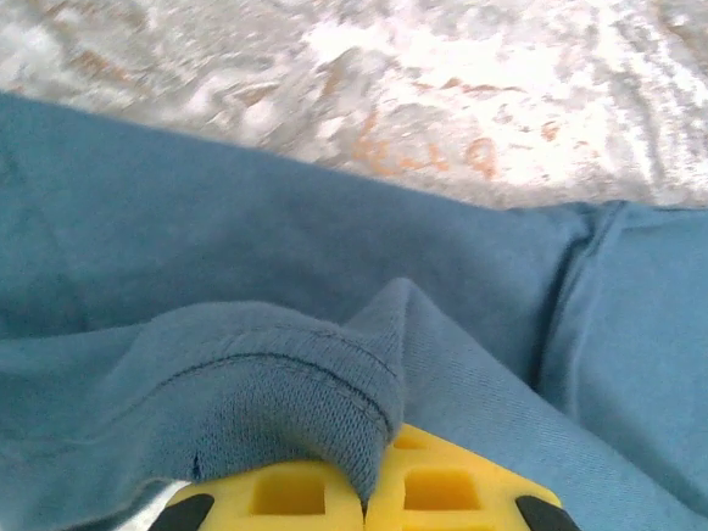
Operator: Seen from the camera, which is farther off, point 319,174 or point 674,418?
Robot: Point 674,418
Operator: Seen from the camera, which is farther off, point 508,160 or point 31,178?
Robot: Point 508,160
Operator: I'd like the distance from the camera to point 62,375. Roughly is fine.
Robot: About 14 cm
